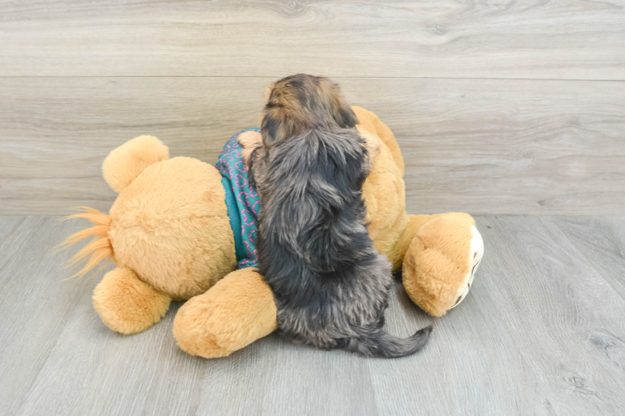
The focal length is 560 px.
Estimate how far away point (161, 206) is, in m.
0.570
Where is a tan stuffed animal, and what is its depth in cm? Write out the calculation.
Pixel: (203, 250)
Edges: (69, 244), (480, 237)
Size in pixels = sqrt((480 - 69)^2 + (244 - 237)^2) = 411 px
Real size: about 42.8 cm
Depth = focal length * real size / size in pixels = 560 * 42.8 / 411 = 58.3 cm
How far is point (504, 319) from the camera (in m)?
0.621
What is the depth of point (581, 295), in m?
0.662
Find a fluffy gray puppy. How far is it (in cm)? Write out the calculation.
Pixel: (320, 223)
Edges: (289, 78), (349, 349)
Size in pixels = sqrt((349 - 289)^2 + (349 - 78)^2) = 278 px
Real size: about 26.7 cm
Depth = focal length * real size / size in pixels = 560 * 26.7 / 278 = 53.8 cm
